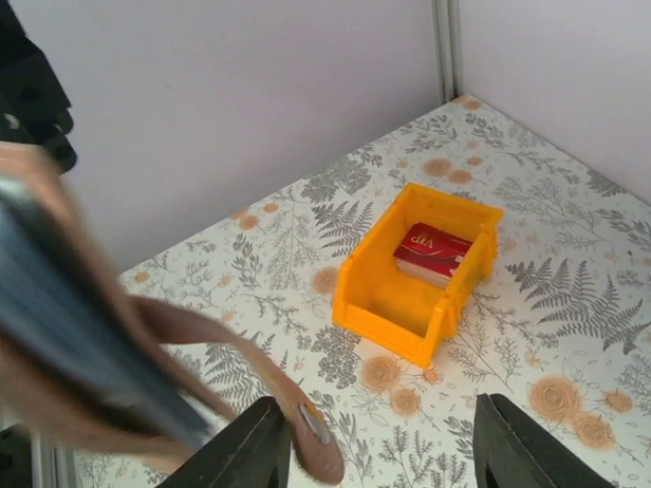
- is the red credit card near x=430, y=248 left of your jaws? Answer in JSON.
- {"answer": false}
- If the wallet near x=57, y=338 is the reference, is the orange tray near x=393, y=308 closer to the camera or farther away? Answer in JSON.
- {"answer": "farther"}
- To bring the wallet near x=57, y=338 into line with the stationary gripper, toward which side of the picture should it be moved? Answer in JSON.
- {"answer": "right"}
- Looking at the picture, is the wallet near x=57, y=338 down or up from the red credit card near x=430, y=248? Just say which. Answer in JSON.
- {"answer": "down"}
- Toward the red credit card near x=430, y=248: does the wallet near x=57, y=338 go closer to the camera or farther from the camera? Answer in JSON.
- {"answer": "farther"}
- Compared with the orange tray near x=393, y=308, is the wallet near x=57, y=338 further right or left in the photo? Answer in JSON.
- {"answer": "left"}
